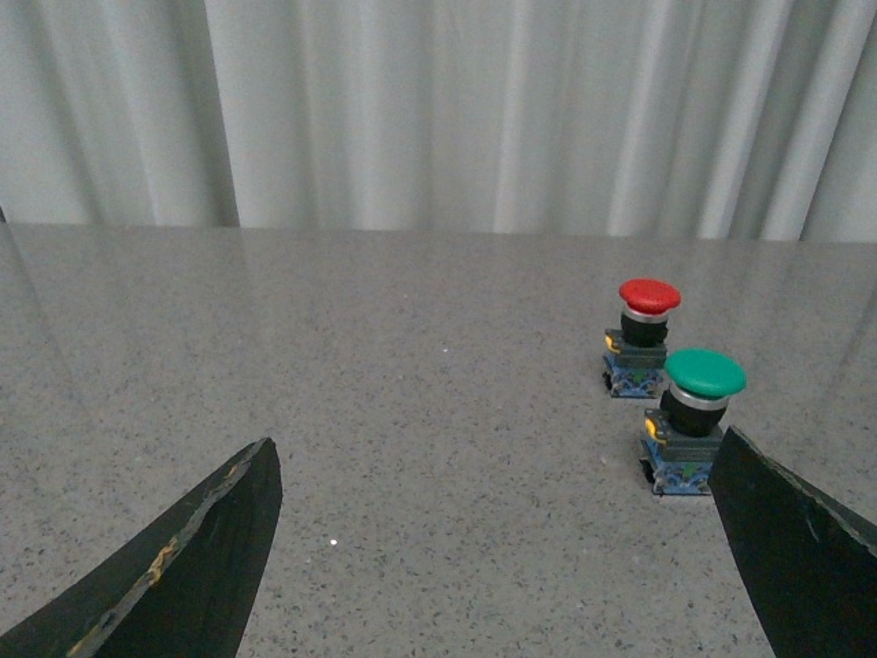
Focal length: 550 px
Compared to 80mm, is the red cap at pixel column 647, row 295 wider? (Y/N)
N.

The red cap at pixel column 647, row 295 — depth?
34.5cm.

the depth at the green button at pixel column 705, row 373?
26.6cm.

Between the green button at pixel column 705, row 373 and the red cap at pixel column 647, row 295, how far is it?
9.1cm.

